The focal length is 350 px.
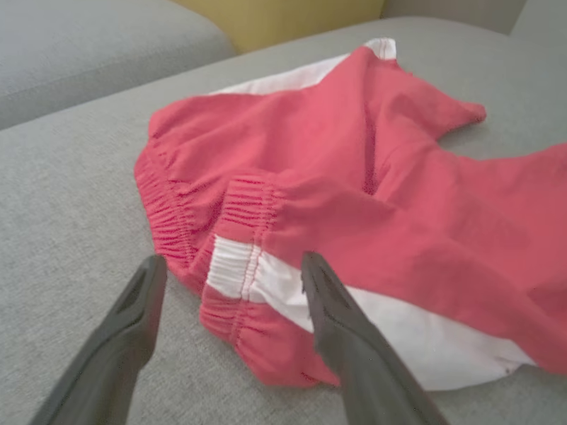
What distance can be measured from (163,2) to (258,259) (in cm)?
66.9

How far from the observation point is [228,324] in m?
0.125

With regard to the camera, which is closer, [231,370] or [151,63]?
[231,370]

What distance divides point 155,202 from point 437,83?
0.307 meters

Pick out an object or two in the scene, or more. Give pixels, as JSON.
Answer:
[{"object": "shorts", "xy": [401, 198]}]

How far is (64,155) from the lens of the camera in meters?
0.226

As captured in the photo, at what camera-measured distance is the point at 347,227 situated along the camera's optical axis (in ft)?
0.436

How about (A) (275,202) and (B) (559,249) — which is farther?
(B) (559,249)

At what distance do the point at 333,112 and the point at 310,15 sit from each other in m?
0.445

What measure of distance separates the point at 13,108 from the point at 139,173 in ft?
1.104

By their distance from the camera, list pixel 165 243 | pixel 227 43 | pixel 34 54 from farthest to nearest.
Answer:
1. pixel 227 43
2. pixel 34 54
3. pixel 165 243

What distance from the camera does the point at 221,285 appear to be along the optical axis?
0.401 feet

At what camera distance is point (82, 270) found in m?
0.156

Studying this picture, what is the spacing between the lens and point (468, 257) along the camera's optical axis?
0.135 meters

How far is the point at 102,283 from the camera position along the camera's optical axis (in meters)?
0.152

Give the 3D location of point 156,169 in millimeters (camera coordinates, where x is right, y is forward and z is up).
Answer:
(-63, 166, 22)

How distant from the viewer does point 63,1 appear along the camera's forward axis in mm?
516

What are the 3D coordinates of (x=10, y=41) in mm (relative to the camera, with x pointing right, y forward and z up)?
(-355, 410, 227)
